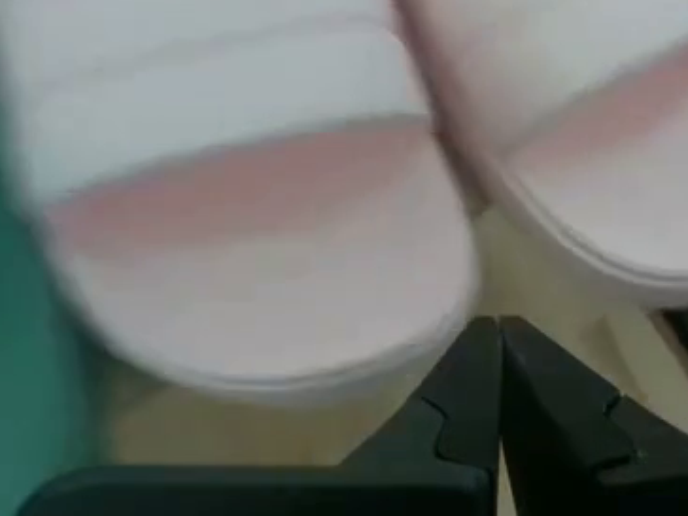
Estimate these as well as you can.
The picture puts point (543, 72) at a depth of 5 in.
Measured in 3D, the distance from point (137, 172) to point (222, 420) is 8 in.
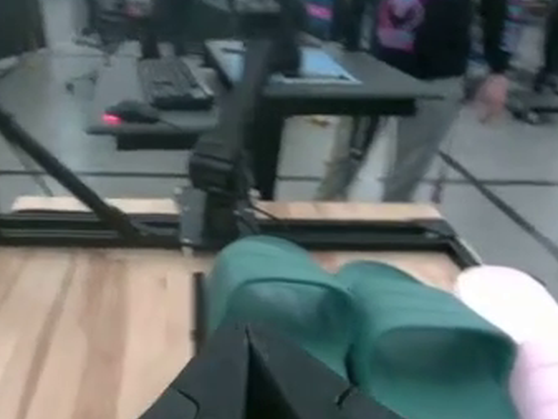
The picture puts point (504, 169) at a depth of 147 in.
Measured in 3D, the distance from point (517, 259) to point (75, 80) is 154 in.
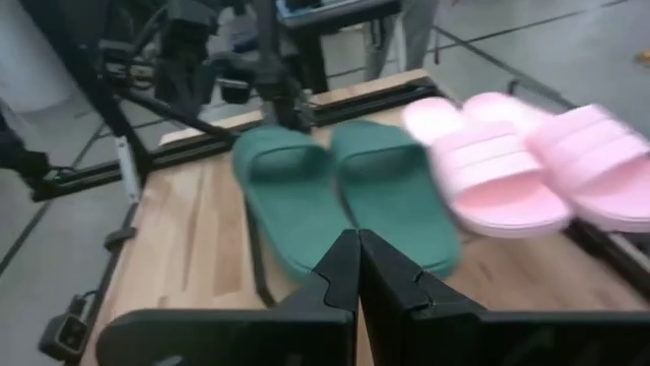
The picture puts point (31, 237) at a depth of 80 in.
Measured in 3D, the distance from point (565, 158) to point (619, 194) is 2 in.
